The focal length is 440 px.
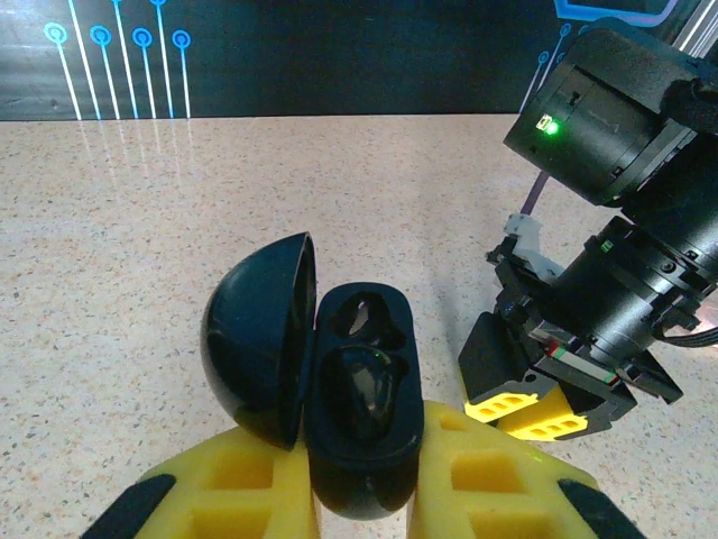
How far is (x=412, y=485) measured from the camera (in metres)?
0.072

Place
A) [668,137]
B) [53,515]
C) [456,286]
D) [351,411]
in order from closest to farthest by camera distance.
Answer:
[351,411]
[668,137]
[53,515]
[456,286]

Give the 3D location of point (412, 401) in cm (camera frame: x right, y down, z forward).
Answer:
(0.9, 2.3, 7.5)

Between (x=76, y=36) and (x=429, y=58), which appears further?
(x=429, y=58)

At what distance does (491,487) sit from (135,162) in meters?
0.455

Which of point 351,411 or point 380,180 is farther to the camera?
point 380,180

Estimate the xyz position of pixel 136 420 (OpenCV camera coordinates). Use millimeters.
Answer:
(-131, 89, 256)

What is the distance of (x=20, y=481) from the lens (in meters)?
0.224

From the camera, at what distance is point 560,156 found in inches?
8.11

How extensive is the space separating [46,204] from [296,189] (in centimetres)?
21.8

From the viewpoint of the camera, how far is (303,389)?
0.249ft

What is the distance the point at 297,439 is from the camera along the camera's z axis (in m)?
0.072

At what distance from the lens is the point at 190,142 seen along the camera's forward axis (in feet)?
1.546

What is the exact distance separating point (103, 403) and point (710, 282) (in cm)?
32.8

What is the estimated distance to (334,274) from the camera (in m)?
0.369

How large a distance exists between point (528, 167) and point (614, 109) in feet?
1.307

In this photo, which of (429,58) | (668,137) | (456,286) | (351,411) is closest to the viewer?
(351,411)

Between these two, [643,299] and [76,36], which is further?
[76,36]

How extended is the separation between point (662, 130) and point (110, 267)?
35.7cm

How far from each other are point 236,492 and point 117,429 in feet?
0.764

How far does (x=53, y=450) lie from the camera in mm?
236

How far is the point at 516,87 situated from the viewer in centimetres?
65.9

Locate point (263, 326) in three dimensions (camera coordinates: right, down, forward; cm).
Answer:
(-1.5, 0.9, 7.0)
